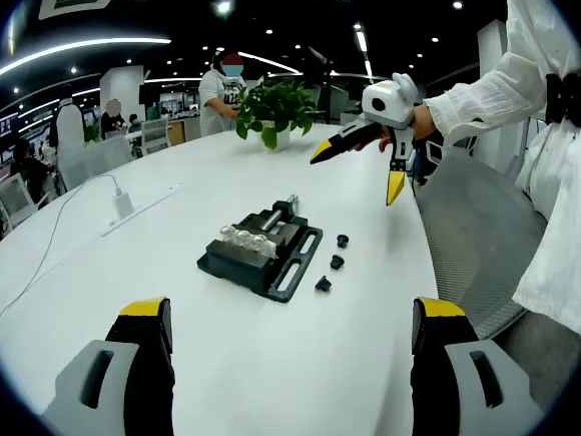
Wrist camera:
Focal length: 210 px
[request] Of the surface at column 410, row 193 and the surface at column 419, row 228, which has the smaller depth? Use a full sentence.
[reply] Of the surface at column 410, row 193 and the surface at column 419, row 228, the one in front from the camera's view is the surface at column 419, row 228.
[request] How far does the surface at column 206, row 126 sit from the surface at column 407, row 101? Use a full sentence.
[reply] A straight line from the surface at column 407, row 101 to the surface at column 206, row 126 would be 64.1in long.
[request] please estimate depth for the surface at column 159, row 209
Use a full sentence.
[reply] From where the picture was taken, the surface at column 159, row 209 is about 15.8in away.
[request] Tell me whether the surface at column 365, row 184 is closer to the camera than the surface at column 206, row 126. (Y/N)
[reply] Y.
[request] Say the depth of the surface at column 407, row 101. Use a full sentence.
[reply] The depth of the surface at column 407, row 101 is 9.6in.
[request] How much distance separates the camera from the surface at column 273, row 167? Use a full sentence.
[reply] In camera coordinates, the surface at column 273, row 167 has a depth of 25.5in.
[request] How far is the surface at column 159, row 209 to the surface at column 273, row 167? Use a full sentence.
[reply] Measured point to point, the surface at column 159, row 209 and the surface at column 273, row 167 are 14.5in apart.
